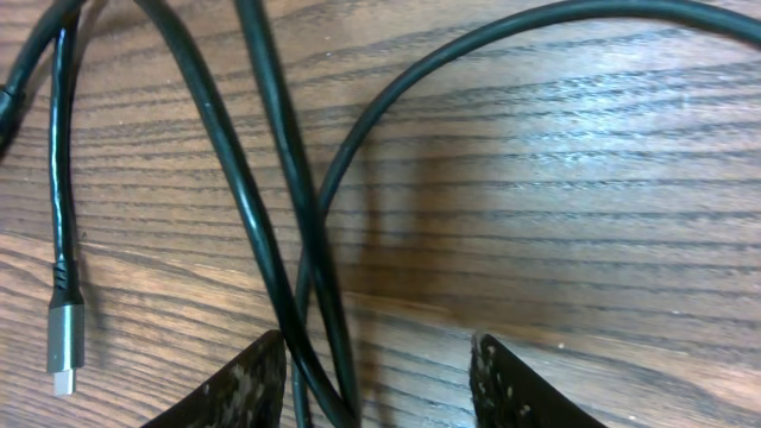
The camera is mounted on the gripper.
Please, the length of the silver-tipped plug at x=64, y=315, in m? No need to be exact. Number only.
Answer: 0.03
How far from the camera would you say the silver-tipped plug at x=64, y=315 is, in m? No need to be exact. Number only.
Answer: 0.13
